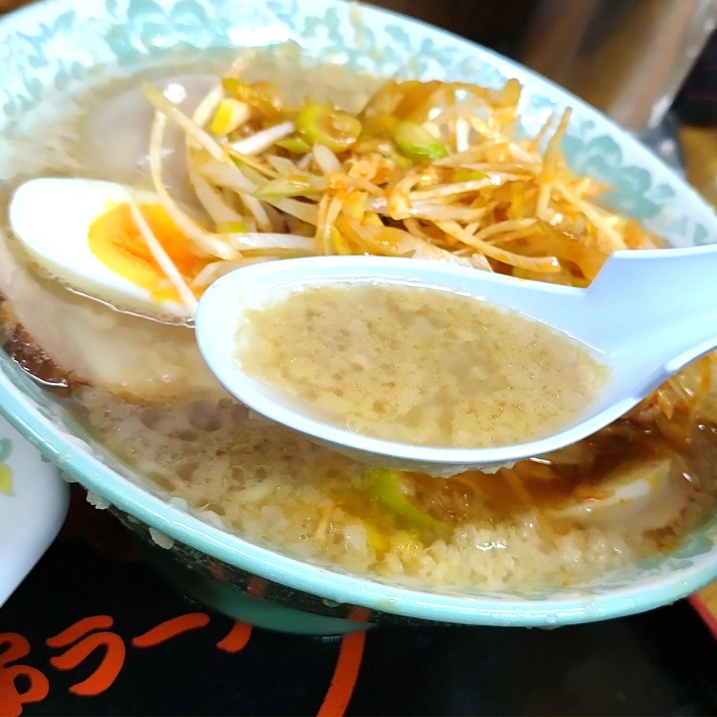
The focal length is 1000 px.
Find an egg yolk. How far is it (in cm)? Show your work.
Position in the image: (135, 252)
Edge pixels: (92, 221), (194, 276)
Apparent size = sqrt((194 - 92)^2 + (276 - 221)^2) = 116 px
True size: about 2.8 cm
Distance from the camera = focal length * true size / apparent size = 1000 * 2.8 / 116 = 24.1 cm
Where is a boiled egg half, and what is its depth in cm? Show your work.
Position in the image: (104, 244)
Edge pixels: (14, 192), (194, 303)
Apparent size = sqrt((194 - 14)^2 + (303 - 192)^2) = 211 px
True size: about 5.0 cm
Distance from the camera = focal length * true size / apparent size = 1000 * 5.0 / 211 = 23.7 cm
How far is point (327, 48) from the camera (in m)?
0.317
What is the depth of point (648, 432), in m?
0.252
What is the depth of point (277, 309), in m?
0.223
